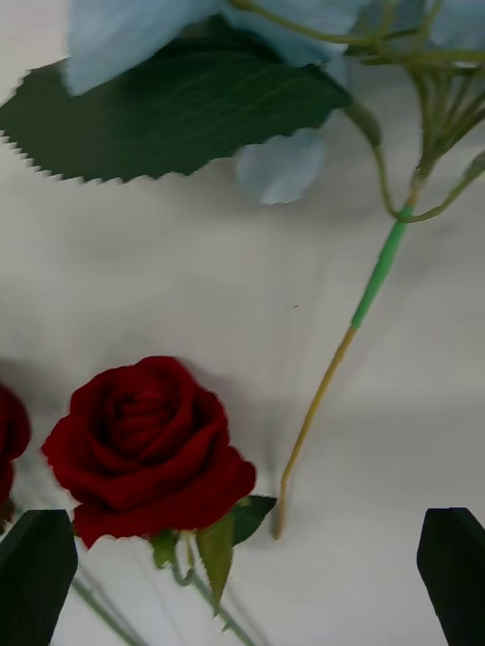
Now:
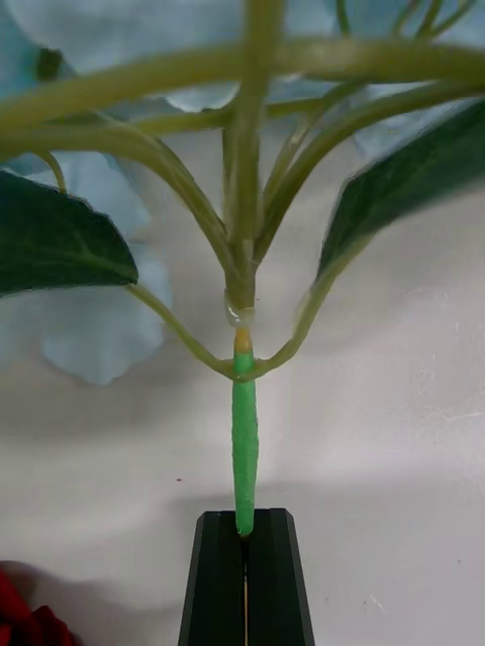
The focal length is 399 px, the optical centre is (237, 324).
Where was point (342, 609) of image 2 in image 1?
[392, 412]
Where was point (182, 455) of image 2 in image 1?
[301, 288]
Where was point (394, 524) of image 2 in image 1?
[437, 350]
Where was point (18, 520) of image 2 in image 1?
[187, 328]
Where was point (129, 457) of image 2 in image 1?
[266, 287]
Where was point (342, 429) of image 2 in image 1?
[410, 276]
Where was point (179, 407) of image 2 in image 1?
[304, 253]
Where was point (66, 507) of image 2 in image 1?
[219, 321]
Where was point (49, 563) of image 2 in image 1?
[202, 361]
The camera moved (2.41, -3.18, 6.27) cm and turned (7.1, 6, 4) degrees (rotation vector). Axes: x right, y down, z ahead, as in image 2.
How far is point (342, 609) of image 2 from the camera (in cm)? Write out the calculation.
In image 1: (392, 412)
Lens distortion: small
Corrected for the turn = (392, 412) rotated by (-7.1, -6, -4) degrees = (357, 452)
Disparity in y = 452 - 609 = -157 px
Pixels from centre = 452 - 324 = 128 px
Depth = (focal length × move down - pixels from centre × move ahead) / disparity = (399 × (-3.18) - 128 × 6.27) / (-157) = (-1268.82 - 802.56) / (-157) = -2071.38 / (-157) = 13.2 cm
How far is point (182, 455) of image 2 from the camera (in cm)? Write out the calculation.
In image 1: (301, 288)
Lens distortion: small
Corrected for the turn = (301, 288) rotated by (-7.1, -6, -4) degrees = (258, 335)
Disparity in y = 335 - 455 = -120 px
Pixels from centre = 335 - 324 = 11 px
Depth = (focal length × move down - pixels from centre × move ahead) / disparity = (399 × (-3.18) - 11 × 6.27) / (-120) = (-1268.82 - 68.97) / (-120) = -1337.79 / (-120) = 11.1 cm
